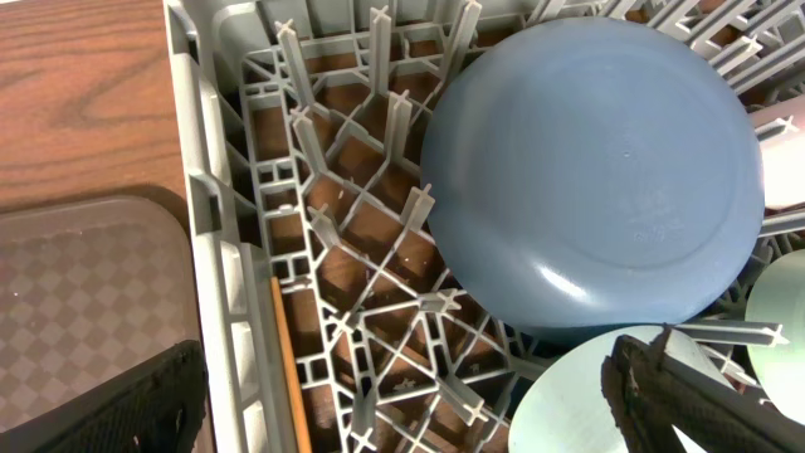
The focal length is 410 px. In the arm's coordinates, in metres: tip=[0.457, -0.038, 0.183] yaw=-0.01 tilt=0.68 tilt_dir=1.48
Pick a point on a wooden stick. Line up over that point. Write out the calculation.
Wooden stick: pixel (287, 366)
Spot straight below the gripper: (382, 346)
Offset right in the image ≈ -0.059 m
Offset up in the image ≈ -0.013 m
Image right, in the arm's axes = (cos(yaw), sin(yaw)) = (cos(-0.01), sin(-0.01)) = (1.000, -0.010)
Image up, in the arm's axes = (-sin(yaw), cos(yaw)) = (0.010, 1.000)
Move = offset right × image right + offset up × image up = -0.059 × (1.000, -0.010) + (-0.013) × (0.010, 1.000) = (-0.059, -0.012) m
Goal = tip + move = (0.457, -0.038) + (-0.059, -0.012) = (0.398, -0.050) m
Length of the move = √((-0.059)² + (-0.012)²) = 0.060 m
Lined up already (within 0.02 m)? 0.060 ≥ 0.02, so no
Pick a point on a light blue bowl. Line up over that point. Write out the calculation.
Light blue bowl: pixel (591, 165)
Spot straight below the gripper: (382, 346)
Offset right in the image ≈ 0.101 m
Offset up in the image ≈ 0.090 m
Image right, in the arm's axes = (cos(yaw), sin(yaw)) = (cos(-0.01), sin(-0.01)) = (1.000, -0.010)
Image up, in the arm's axes = (-sin(yaw), cos(yaw)) = (0.010, 1.000)
Move = offset right × image right + offset up × image up = 0.101 × (1.000, -0.010) + 0.090 × (0.010, 1.000) = (0.102, 0.089) m
Goal = tip + move = (0.457, -0.038) + (0.102, 0.089) = (0.559, 0.051) m
Length of the move = √(0.102² + 0.089²) = 0.135 m
Lined up already (within 0.02 m)? 0.135 ≥ 0.02, so no
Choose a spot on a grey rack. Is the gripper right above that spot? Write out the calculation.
Grey rack: pixel (208, 227)
Spot straight below the gripper: (382, 346)
Offset right in the image ≈ -0.087 m
Offset up in the image ≈ 0.057 m
Image right, in the arm's axes = (cos(yaw), sin(yaw)) = (cos(-0.01), sin(-0.01)) = (1.000, -0.010)
Image up, in the arm's axes = (-sin(yaw), cos(yaw)) = (0.010, 1.000)
Move = offset right × image right + offset up × image up = -0.087 × (1.000, -0.010) + 0.057 × (0.010, 1.000) = (-0.086, 0.058) m
Goal = tip + move = (0.457, -0.038) + (-0.086, 0.058) = (0.371, 0.020) m
Length of the move = √((-0.086)² + 0.058²) = 0.104 m
Lined up (within 0.02 m)? 0.104 ≥ 0.02, so no
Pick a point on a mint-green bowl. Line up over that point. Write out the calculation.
Mint-green bowl: pixel (579, 403)
Spot straight below the gripper: (382, 346)
Offset right in the image ≈ 0.088 m
Offset up in the image ≈ -0.022 m
Image right, in the arm's axes = (cos(yaw), sin(yaw)) = (cos(-0.01), sin(-0.01)) = (1.000, -0.010)
Image up, in the arm's axes = (-sin(yaw), cos(yaw)) = (0.010, 1.000)
Move = offset right × image right + offset up × image up = 0.088 × (1.000, -0.010) + (-0.022) × (0.010, 1.000) = (0.088, -0.023) m
Goal = tip + move = (0.457, -0.038) + (0.088, -0.023) = (0.545, -0.061) m
Length of the move = √(0.088² + (-0.023)²) = 0.091 m
Lined up already (within 0.02 m)? 0.091 ≥ 0.02, so no
